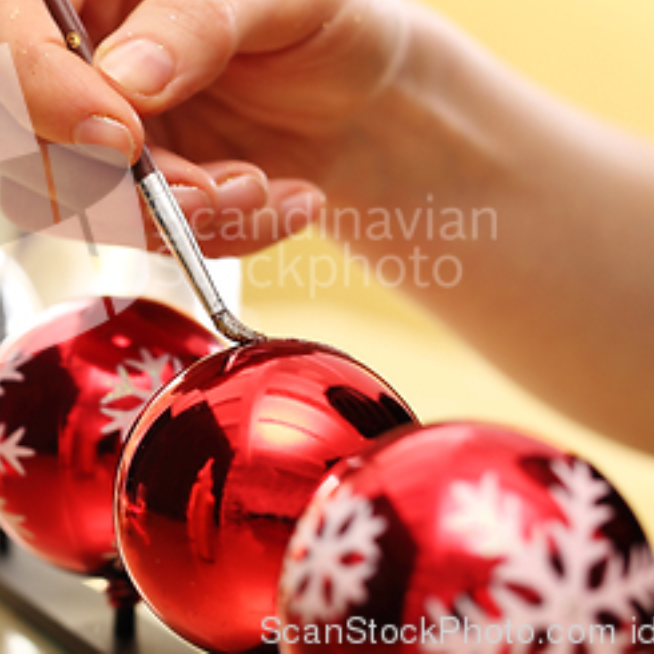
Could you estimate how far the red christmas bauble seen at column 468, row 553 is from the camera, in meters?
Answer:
0.27 m
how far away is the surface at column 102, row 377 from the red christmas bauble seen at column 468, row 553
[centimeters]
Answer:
12 cm
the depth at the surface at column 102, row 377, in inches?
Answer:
14 in
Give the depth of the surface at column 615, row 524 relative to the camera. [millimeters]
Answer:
276 mm
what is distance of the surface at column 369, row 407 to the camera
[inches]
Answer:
12 in
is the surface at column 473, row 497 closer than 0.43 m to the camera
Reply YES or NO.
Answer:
YES
